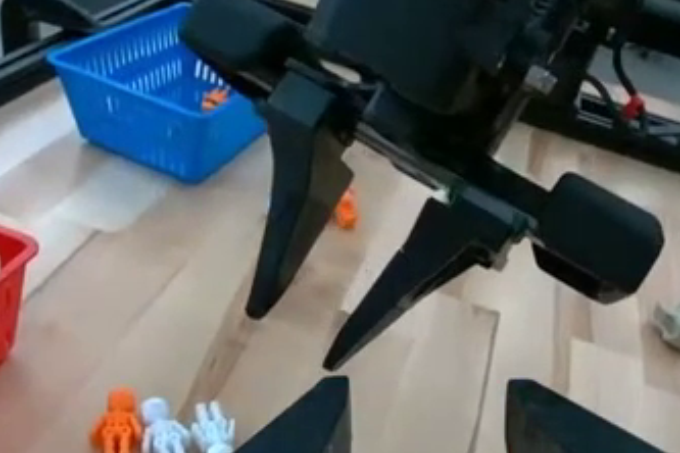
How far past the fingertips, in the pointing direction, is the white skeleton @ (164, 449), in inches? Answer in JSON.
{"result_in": 5.1}

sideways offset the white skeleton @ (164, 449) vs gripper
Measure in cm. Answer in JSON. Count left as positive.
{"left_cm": 9.4}

